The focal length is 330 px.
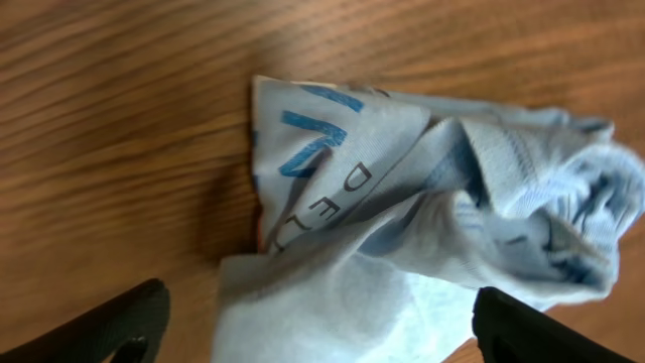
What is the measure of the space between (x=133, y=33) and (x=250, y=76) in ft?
0.17

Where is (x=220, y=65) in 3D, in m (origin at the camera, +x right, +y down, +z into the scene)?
(-0.048, -0.055, 0.152)

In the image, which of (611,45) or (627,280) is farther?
(627,280)

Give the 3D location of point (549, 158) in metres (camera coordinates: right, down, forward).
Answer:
(0.093, -0.010, 0.133)

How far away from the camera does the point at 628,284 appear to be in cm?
27.5

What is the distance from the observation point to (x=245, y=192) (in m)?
0.18

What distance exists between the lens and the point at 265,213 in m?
0.16

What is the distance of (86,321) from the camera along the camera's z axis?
6.7 centimetres

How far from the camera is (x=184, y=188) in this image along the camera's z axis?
0.17 metres

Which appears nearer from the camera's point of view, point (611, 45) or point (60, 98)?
point (60, 98)

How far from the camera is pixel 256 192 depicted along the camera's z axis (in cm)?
17.8

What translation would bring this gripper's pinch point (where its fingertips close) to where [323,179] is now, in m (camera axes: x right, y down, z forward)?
(0.001, -0.035, 0.048)

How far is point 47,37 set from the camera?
13.5 cm

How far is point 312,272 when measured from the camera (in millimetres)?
139

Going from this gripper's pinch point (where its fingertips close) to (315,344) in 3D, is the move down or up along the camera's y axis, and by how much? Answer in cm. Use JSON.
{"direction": "down", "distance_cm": 4.1}

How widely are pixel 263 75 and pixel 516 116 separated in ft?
0.48

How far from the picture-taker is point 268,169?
0.15 meters

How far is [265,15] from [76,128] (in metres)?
0.10

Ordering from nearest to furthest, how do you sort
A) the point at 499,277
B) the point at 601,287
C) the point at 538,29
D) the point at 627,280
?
the point at 499,277, the point at 601,287, the point at 538,29, the point at 627,280

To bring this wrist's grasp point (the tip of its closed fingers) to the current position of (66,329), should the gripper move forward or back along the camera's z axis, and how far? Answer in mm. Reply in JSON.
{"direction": "back", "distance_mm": 31}

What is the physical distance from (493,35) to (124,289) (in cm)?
24.6

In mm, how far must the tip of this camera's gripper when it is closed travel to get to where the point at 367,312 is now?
65

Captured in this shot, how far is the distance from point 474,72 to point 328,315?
14.8 centimetres

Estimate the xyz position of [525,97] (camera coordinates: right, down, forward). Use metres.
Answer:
(0.118, -0.050, 0.190)

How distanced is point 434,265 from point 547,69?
140 millimetres

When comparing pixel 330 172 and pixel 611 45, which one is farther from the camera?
pixel 611 45

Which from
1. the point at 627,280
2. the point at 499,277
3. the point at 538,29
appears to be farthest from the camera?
the point at 627,280
